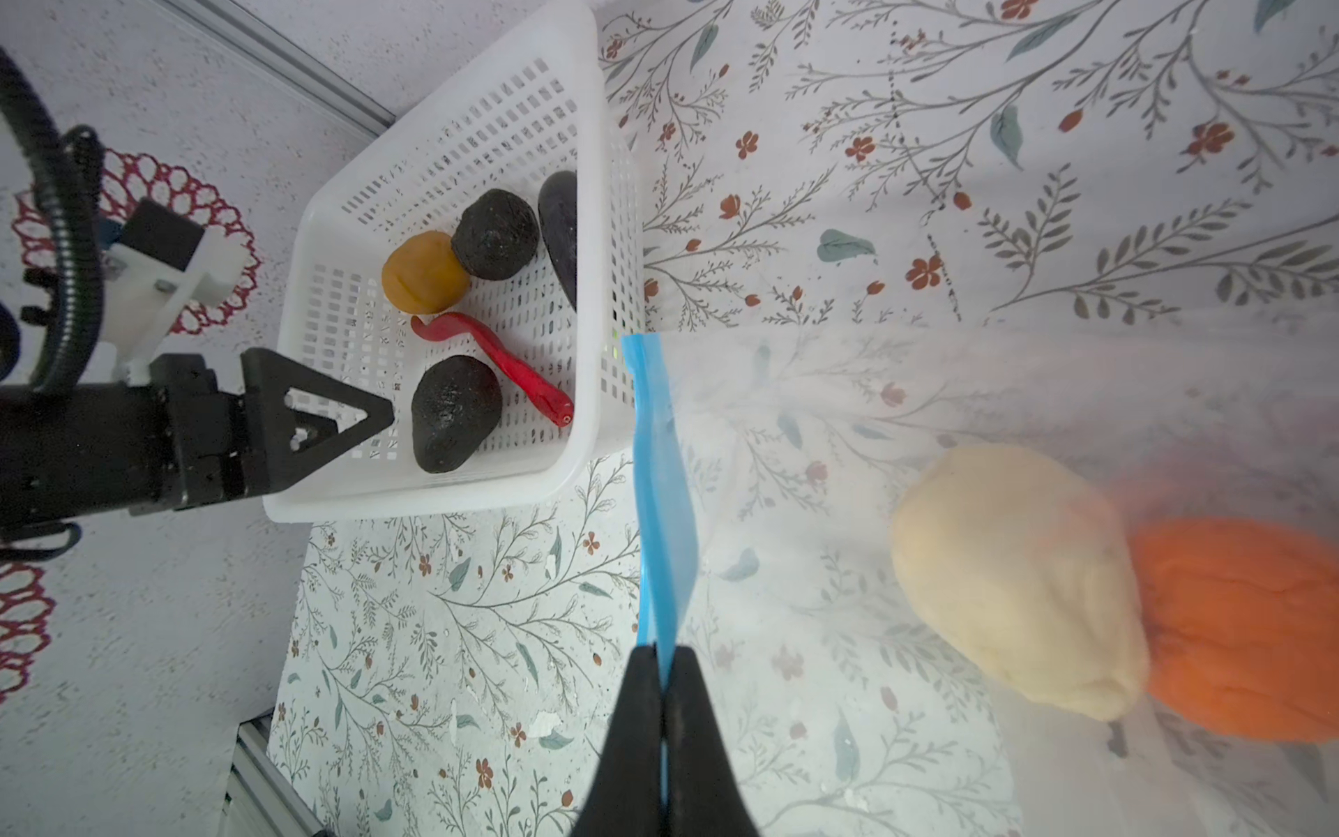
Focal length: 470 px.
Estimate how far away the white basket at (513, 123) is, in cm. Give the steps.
True size ≈ 26.7 cm
Opposite edges: (439, 88), (459, 510)
Size in the image = √((459 − 439)² + (510 − 88)²) = 422 px
Distance from the camera = focal length × true size / size in the image = 470 × 26.7 / 422 = 29.7 cm
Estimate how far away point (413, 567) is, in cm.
42.5
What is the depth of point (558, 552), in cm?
33.8
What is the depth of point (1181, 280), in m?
0.187
